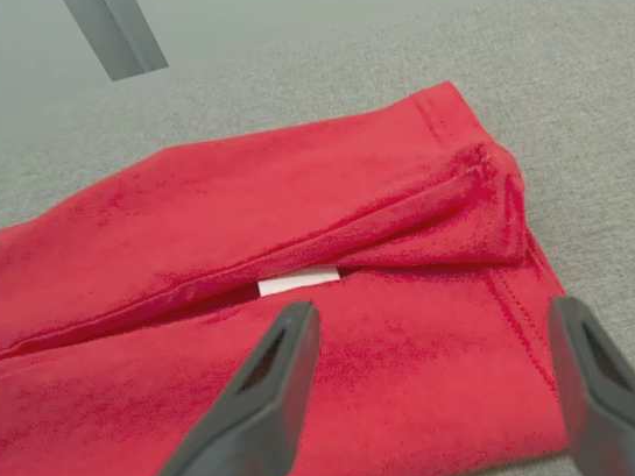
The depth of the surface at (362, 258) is 7.4 inches.
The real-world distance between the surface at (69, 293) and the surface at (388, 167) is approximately 4.8 inches.
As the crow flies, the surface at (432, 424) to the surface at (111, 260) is 5.2 inches.
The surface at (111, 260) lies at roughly 8.6 inches from the camera.
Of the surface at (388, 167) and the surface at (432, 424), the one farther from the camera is the surface at (388, 167).
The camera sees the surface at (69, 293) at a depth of 8.4 inches.
